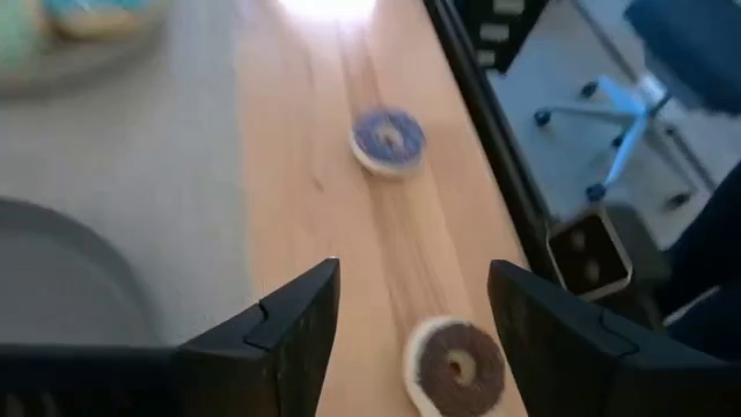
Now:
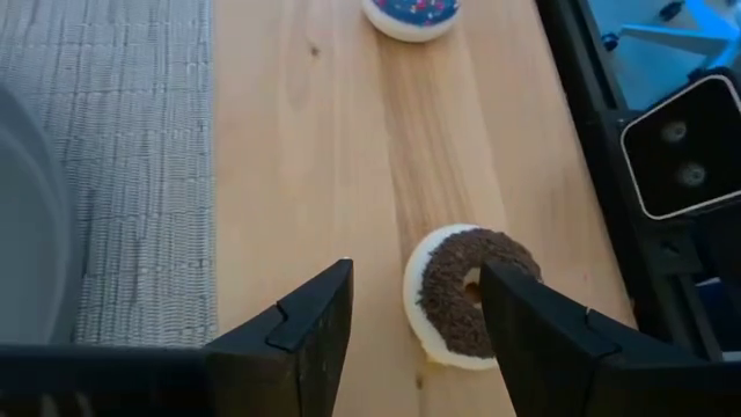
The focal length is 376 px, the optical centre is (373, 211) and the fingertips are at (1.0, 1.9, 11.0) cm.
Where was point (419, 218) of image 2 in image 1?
[408, 312]
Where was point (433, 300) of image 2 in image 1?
[428, 380]
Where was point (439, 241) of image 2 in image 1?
[426, 331]
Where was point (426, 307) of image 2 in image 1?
[423, 385]
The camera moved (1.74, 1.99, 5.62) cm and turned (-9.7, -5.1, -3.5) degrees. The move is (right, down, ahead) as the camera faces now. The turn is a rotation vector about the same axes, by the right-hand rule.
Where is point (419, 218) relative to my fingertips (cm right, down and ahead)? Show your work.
In image 1: (408, 312)
Lens distortion: small
With the camera's turn undone = (408, 312) rotated by (9.7, 5.1, 3.5) degrees = (436, 250)
Disparity in y = 250 - 218 = 32 px
Pixels from centre = 250 - 211 = 39 px
Depth = (focal length * move down - pixels from centre * move ahead) / disparity = (376 * 1.99 - 39 * 5.62) / 32 = (748.24 - 219.18) / 32 = 529.06 / 32 = 16.5 cm
Right of the camera = (x - centre x) * depth / focal length = (419 - 373) * 16.5 / 376 = 2.0 cm
Down from the camera = (y - centre y) * depth / focal length = (218 - 211) * 16.5 / 376 = 0.3 cm
From the fingertips = (right, down, depth) - fingertips = (2.0, 0.3, 16.5) - (1.0, 1.9, 11.0) = (1.0, -1.6, 5.5) cm
Is that point where the fingertips would close? no
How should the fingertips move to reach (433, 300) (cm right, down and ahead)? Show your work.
In image 1: (428, 380)
Lens distortion: small
With the camera's turn undone = (428, 380) rotated by (9.7, 5.1, 3.5) degrees = (450, 314)
Disparity in x = 450 - 433 = 17 px
Pixels from centre = 450 - 373 = 77 px
Depth = (focal length * move right - pixels from centre * move ahead) / disparity = (376 * 1.74 - 77 * 5.62) / 17 = (654.24 - 432.74) / 17 = 221.5 / 17 = 13.0 cm
Right of the camera = (x - centre x) * depth / focal length = (433 - 373) * 13.0 / 376 = 2.1 cm
Down from the camera = (y - centre y) * depth / focal length = (300 - 211) * 13.0 / 376 = 3.1 cm
From the fingertips = (right, down, depth) - fingertips = (2.1, 3.1, 13.0) - (1.0, 1.9, 11.0) = (1.1, 1.2, 2.0) cm
Is that point where the fingertips would close? no
